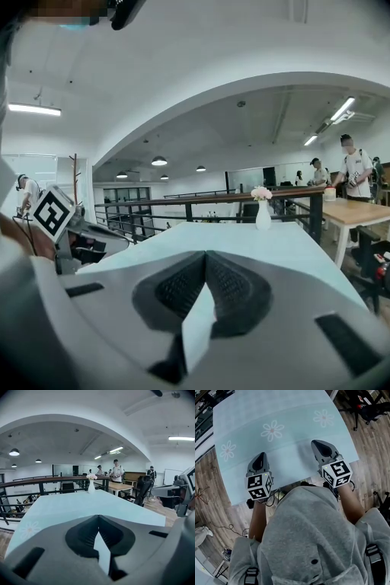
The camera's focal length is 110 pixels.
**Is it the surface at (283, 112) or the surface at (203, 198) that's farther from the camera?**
The surface at (283, 112) is further away.

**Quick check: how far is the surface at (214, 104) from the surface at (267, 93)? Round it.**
~1.5 m

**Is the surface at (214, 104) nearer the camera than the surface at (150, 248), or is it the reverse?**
The surface at (150, 248) is the nearer one.

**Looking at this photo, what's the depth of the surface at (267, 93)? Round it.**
Maybe 2.0 m.

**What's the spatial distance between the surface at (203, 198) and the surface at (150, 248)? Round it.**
0.7 m

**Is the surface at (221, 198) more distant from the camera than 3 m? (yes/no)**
no

